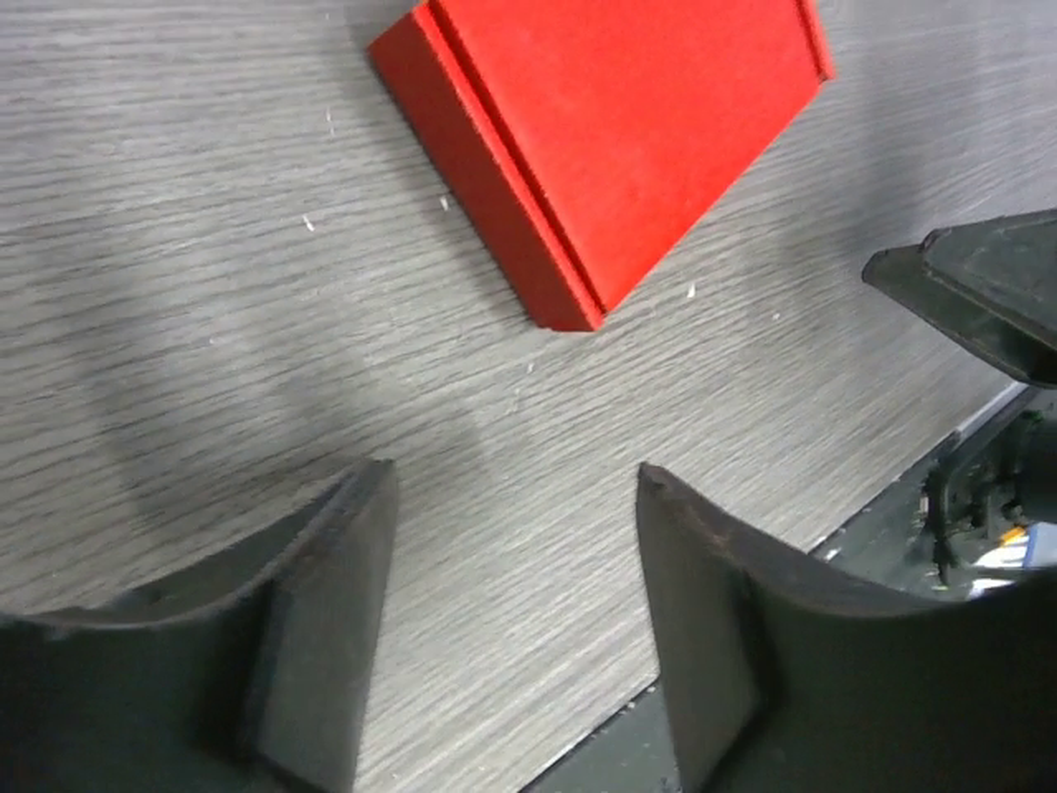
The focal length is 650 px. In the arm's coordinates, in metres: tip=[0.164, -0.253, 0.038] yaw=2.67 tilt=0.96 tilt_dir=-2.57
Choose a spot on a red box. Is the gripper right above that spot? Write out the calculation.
Red box: at (585, 124)
Going straight down, the gripper lands at: (455, 461)
Gap right in the image ~ 0.019 m
Gap up in the image ~ 0.082 m
Image right, in the arm's axes = (cos(yaw), sin(yaw)) = (cos(2.67), sin(2.67)) = (-0.891, 0.454)
Image up, in the arm's axes = (-sin(yaw), cos(yaw)) = (-0.454, -0.891)
Move = gap right * image right + gap up * image up = 0.019 * (-0.891, 0.454) + 0.082 * (-0.454, -0.891) = (-0.054, -0.064) m
New position = tip + move = (0.164, -0.253) + (-0.054, -0.064) = (0.110, -0.317) m
Distance to move = sqrt((-0.054)**2 + (-0.064)**2) = 0.084 m
Lined up (within 0.02 m)? 0.084 >= 0.02, so no
